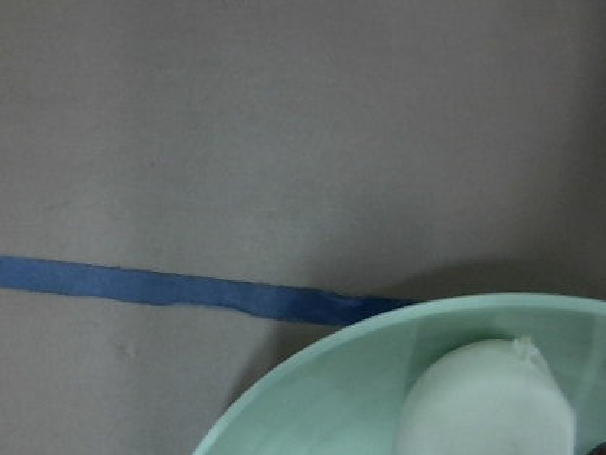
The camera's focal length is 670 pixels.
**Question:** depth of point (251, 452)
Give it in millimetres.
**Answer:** 182 millimetres

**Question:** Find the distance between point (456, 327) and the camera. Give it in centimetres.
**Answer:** 16.5 centimetres

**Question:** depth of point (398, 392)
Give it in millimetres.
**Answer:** 180 millimetres

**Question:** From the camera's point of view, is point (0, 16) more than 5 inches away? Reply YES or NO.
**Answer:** YES

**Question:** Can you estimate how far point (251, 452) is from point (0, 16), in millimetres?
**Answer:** 137 millimetres

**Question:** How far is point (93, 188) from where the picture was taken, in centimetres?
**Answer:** 19.7 centimetres

